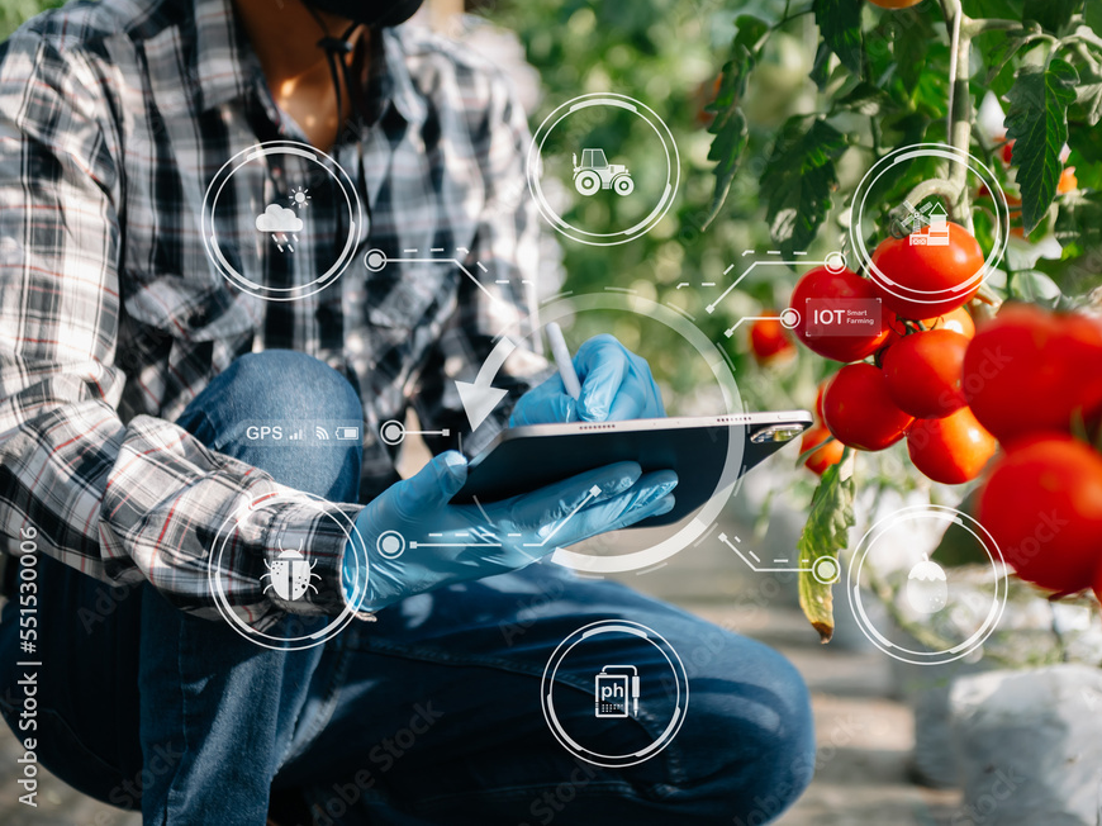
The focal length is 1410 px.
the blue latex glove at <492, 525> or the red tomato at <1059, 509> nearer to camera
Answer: the red tomato
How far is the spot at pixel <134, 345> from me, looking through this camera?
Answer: 1021 mm
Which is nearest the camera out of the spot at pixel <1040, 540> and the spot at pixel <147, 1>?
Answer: the spot at pixel <1040, 540>
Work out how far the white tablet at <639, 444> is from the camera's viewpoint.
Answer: 820 mm
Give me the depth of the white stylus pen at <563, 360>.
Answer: 946 mm
